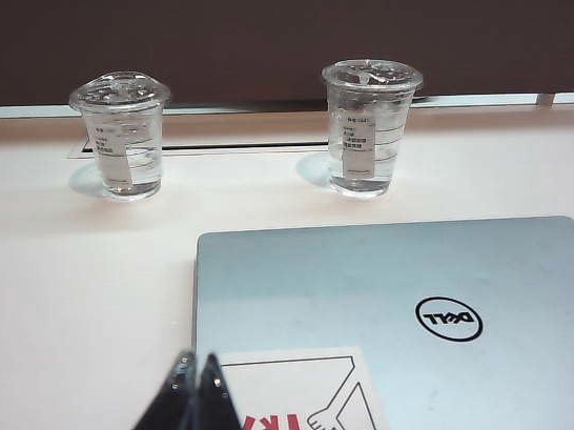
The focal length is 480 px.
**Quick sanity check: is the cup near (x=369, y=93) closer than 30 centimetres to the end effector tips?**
no

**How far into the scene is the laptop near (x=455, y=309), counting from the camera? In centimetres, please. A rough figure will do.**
32

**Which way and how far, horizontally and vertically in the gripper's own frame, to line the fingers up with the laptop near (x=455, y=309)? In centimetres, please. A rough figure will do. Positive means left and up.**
(-15, -15)

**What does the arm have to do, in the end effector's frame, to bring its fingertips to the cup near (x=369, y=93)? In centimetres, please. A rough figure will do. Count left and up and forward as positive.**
(-12, -6, 36)

